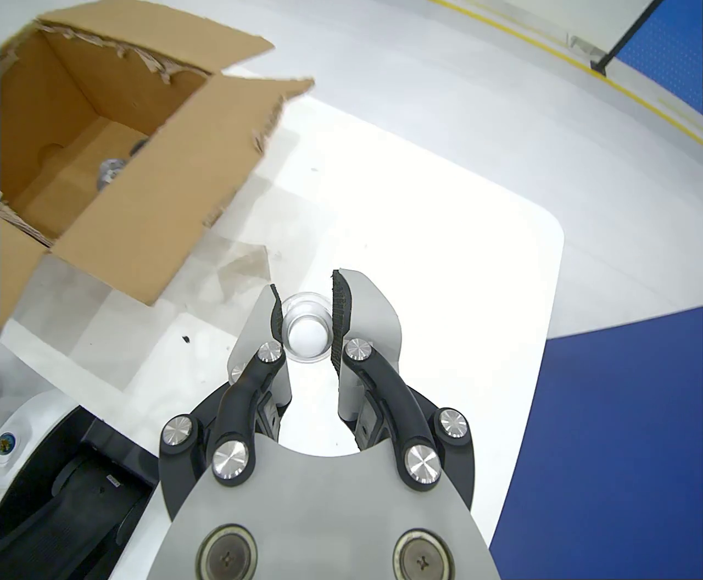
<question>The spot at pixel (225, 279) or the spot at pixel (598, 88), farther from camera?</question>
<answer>spot at pixel (598, 88)</answer>
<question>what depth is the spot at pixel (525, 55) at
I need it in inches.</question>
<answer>71.5</answer>
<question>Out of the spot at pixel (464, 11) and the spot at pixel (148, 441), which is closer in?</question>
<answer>spot at pixel (148, 441)</answer>
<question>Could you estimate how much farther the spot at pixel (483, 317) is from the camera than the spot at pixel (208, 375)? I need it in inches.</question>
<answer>2.6</answer>
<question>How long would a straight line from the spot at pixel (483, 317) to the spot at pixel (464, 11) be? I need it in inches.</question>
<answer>110.7</answer>
